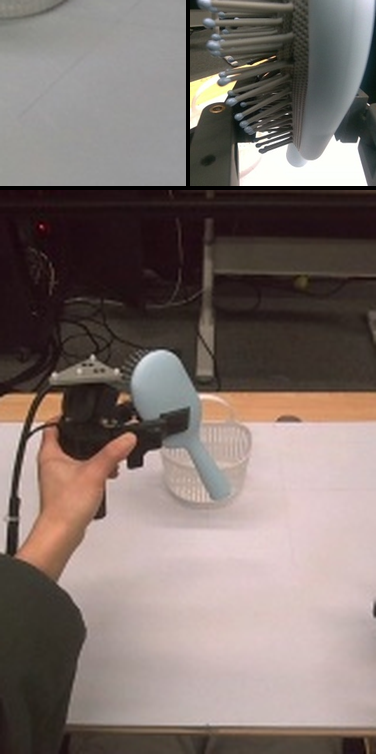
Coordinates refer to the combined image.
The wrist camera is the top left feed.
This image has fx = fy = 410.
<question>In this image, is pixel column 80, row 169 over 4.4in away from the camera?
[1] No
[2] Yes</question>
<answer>[2]</answer>
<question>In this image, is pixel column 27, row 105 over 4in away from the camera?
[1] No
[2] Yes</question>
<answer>[2]</answer>
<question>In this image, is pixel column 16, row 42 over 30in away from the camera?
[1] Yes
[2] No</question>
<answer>[2]</answer>
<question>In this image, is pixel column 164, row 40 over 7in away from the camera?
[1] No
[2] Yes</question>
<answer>[2]</answer>
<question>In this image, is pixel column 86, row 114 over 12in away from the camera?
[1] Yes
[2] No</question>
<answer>[2]</answer>
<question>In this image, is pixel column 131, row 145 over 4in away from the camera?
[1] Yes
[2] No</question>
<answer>[1]</answer>
